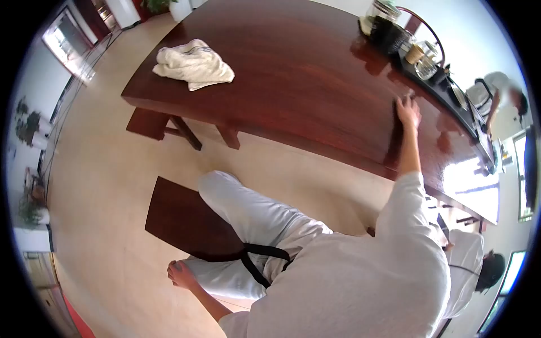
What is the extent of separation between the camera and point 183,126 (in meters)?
0.91

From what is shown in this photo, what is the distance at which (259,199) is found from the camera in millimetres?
580

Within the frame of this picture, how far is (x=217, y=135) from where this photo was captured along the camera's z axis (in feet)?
4.05

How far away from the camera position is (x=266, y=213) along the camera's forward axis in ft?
1.79

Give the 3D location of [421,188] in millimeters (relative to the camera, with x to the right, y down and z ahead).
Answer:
(340, 47, 286)

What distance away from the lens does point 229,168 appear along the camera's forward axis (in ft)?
3.88

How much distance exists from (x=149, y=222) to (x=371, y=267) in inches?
33.53

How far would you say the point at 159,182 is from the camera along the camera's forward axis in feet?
2.19

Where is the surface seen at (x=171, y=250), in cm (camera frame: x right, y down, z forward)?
(-84.2, 68.4, 115.5)

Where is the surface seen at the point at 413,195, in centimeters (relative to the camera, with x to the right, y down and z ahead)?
(29.3, 5.7, 26.8)

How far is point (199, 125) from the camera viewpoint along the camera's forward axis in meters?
1.18

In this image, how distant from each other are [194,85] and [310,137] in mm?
365

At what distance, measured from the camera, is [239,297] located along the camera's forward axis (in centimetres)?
49.8

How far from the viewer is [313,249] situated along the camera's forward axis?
385mm

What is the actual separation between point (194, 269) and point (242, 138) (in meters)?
0.98
